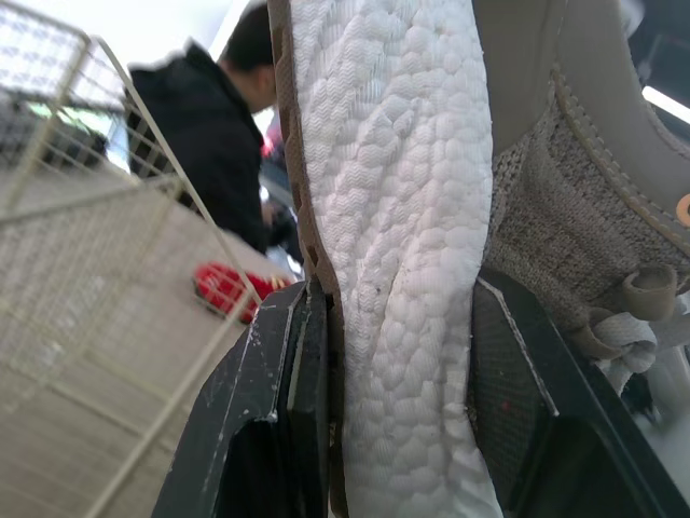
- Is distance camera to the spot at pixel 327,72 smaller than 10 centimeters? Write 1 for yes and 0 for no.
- 1
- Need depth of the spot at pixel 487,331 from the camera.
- 7.2 centimeters.
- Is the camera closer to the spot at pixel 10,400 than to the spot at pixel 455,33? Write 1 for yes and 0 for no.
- 0
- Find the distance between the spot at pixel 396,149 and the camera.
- 8.2 centimeters.
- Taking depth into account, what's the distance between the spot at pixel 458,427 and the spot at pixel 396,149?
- 5.3 centimeters.
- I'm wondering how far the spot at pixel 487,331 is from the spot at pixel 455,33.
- 5.8 centimeters.
